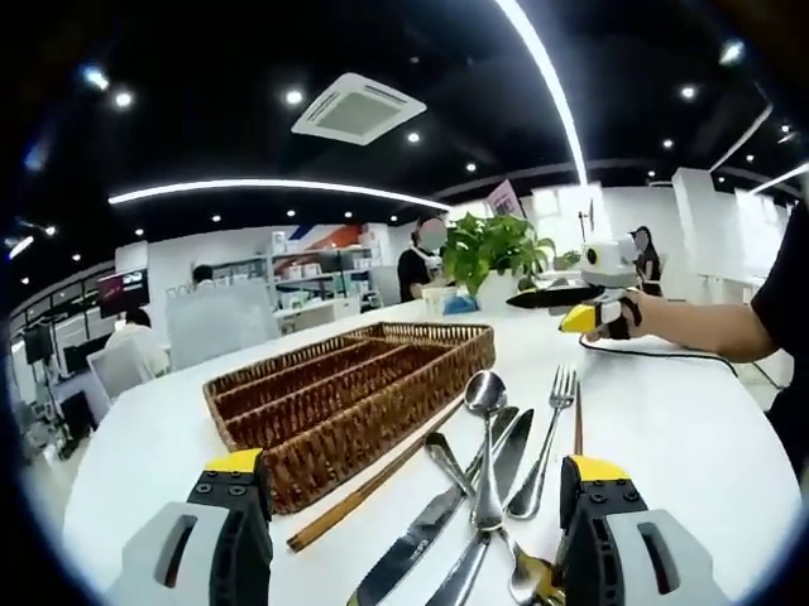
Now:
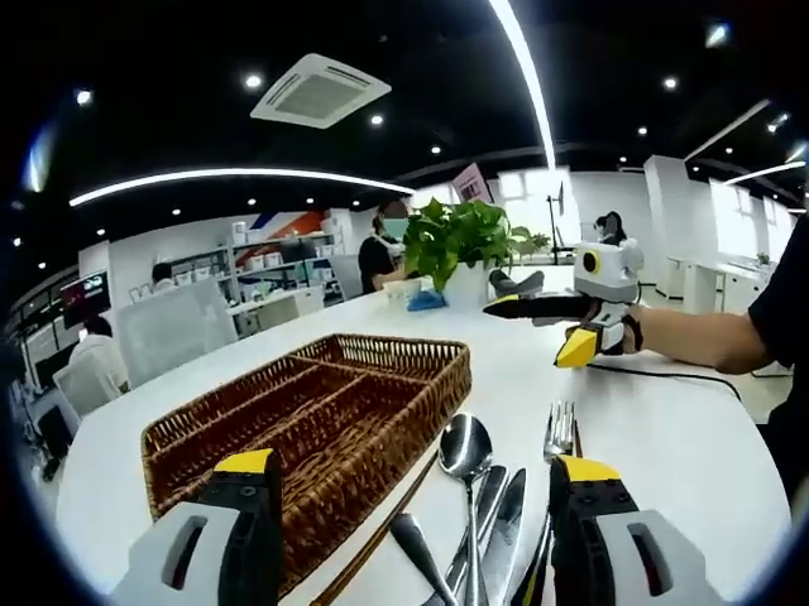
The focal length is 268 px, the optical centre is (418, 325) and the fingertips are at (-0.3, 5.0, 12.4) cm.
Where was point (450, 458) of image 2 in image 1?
[472, 397]
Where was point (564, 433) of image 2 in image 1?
[567, 390]
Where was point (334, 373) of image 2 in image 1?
[381, 346]
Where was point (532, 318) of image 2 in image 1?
[548, 308]
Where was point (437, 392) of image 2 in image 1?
[466, 353]
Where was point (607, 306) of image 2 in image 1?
[607, 290]
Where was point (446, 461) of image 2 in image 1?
[469, 401]
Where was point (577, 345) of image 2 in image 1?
[576, 314]
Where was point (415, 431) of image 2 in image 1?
[447, 377]
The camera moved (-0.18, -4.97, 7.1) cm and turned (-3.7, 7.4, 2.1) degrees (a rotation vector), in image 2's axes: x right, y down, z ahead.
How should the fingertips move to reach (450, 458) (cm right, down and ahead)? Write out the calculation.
Same point in image 1: (472, 397)
Lens distortion: too large to triangulate
Estimated depth ≈ 18.8 cm
Right of the camera ≈ 2.5 cm
Down from the camera ≈ 10.3 cm
From the fingertips = (right, down, depth) - fingertips = (2.5, 10.3, 18.8) - (-0.3, 5.0, 12.4) = (2.8, 5.3, 6.4) cm
Between the fingers? no
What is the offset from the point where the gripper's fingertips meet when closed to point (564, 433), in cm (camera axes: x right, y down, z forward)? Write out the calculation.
Same point in image 1: (567, 390)
Lens distortion: too large to triangulate
Estimated depth ≈ 20.0 cm
Right of the camera ≈ 13.1 cm
Down from the camera ≈ 9.7 cm
From the fingertips = (right, down, depth) - fingertips = (13.1, 9.7, 20.0) - (-0.3, 5.0, 12.4) = (13.4, 4.7, 7.6) cm
Between the fingers? no
